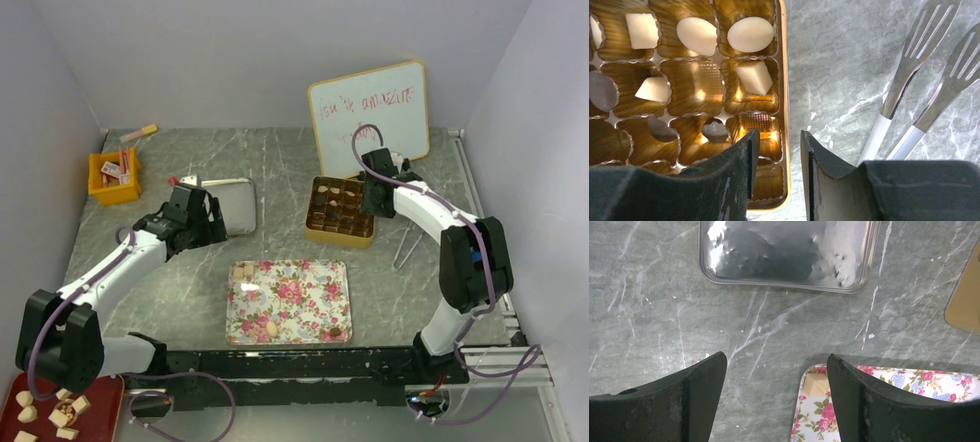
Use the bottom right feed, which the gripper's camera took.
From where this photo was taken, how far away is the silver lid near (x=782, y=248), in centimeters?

21.4 cm

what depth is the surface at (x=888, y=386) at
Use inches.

3.4 in

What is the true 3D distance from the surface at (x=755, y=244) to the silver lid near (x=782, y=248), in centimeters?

2.9 cm

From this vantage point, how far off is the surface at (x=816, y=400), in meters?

0.263 m

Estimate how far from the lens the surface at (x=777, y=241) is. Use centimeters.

21.1 cm

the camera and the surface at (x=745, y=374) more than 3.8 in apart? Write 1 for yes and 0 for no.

1

